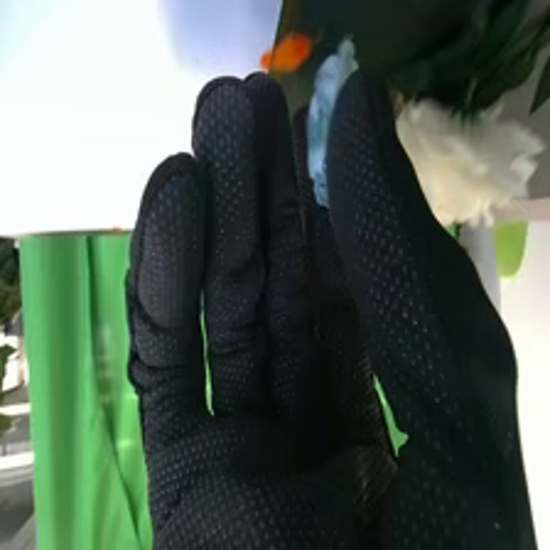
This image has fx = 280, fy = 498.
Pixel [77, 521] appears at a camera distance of 112.1 cm.
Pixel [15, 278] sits 213.7 cm from the camera.
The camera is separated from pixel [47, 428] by 108.8 cm.
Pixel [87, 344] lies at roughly 113.8 cm from the camera.
